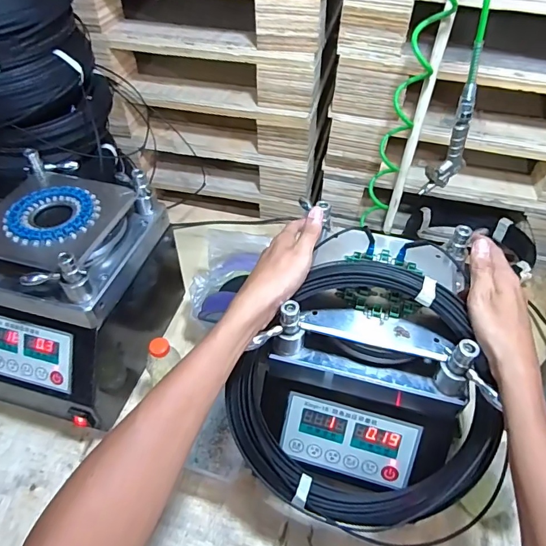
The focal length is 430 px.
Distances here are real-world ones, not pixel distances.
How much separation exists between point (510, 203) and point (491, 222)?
0.216 ft

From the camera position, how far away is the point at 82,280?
509 millimetres

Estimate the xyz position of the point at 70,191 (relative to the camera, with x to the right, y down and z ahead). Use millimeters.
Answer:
(-285, -115, 606)

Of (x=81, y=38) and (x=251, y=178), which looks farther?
(x=251, y=178)

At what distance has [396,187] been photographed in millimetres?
886

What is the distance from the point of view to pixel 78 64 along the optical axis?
786 millimetres

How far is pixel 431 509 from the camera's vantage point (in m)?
0.454

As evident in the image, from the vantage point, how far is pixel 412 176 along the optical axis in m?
0.918

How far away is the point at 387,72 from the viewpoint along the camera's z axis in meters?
0.806

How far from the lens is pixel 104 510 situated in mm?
316

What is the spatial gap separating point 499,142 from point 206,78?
26.63 inches

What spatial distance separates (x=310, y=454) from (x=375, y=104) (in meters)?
0.672

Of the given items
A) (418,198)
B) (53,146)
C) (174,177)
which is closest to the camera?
(53,146)

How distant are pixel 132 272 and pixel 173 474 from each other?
1.058ft

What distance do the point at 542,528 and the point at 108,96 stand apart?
3.127ft

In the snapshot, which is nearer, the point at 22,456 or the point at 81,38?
the point at 22,456

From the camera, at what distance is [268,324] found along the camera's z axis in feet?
1.463

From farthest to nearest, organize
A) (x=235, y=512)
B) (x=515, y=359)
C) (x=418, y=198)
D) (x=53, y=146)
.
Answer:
(x=418, y=198) > (x=53, y=146) > (x=235, y=512) > (x=515, y=359)

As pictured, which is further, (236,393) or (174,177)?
(174,177)

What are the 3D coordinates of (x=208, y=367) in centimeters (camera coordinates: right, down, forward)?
(-5.7, 8.5, 38.4)

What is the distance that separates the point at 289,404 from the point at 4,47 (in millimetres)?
720

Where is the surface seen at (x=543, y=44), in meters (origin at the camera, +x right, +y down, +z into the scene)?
(0.555, -0.469, 0.861)

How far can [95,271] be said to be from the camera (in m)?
0.566
